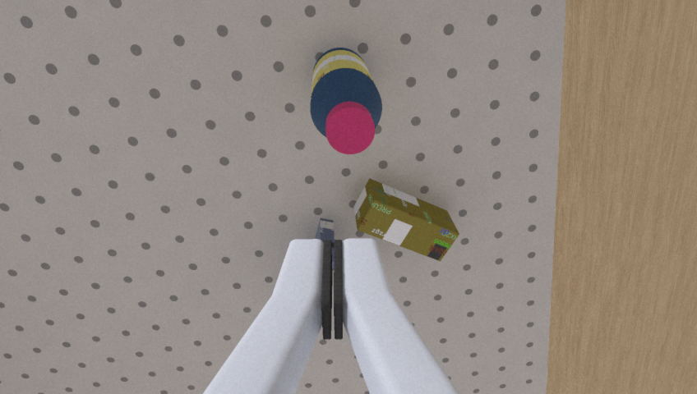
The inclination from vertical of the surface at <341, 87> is 22 deg.
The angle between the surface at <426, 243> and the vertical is 90 deg.
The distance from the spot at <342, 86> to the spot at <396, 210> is 16.6 cm.
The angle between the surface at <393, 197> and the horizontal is 90 deg.
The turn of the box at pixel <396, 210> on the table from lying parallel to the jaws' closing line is 26 deg.
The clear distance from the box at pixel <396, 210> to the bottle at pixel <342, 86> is 8.5 cm.
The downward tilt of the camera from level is 62 deg.
